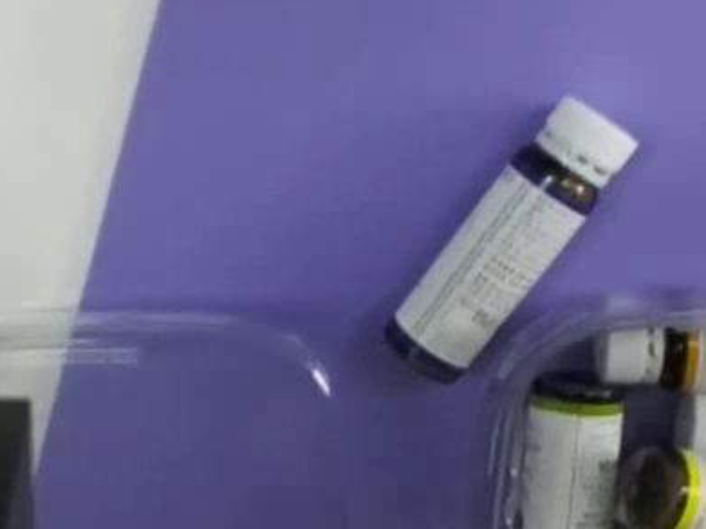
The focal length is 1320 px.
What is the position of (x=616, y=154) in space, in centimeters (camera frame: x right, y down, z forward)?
(6.5, -2.8, 35.3)

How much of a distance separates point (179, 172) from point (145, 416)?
7.6 cm

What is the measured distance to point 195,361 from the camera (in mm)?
389

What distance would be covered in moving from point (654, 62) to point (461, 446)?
119mm

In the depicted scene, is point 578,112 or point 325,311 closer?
point 578,112

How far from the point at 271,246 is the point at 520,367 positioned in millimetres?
77

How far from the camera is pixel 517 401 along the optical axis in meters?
0.382

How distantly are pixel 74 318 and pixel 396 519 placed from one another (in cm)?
11.3

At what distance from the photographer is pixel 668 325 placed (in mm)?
362

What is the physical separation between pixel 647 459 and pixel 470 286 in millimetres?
65

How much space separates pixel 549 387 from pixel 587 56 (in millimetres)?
89

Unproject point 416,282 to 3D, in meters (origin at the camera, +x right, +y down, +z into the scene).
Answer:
(0.017, 0.005, 0.379)

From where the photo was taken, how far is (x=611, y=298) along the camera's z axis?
374mm

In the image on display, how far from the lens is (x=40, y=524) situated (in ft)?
1.329

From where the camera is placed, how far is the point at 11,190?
0.377m

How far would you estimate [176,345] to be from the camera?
1.271ft

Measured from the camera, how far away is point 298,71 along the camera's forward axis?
1.197ft

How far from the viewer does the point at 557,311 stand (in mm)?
377

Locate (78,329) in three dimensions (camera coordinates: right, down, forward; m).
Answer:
(-0.082, 0.019, 0.387)

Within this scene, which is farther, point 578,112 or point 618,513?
point 618,513
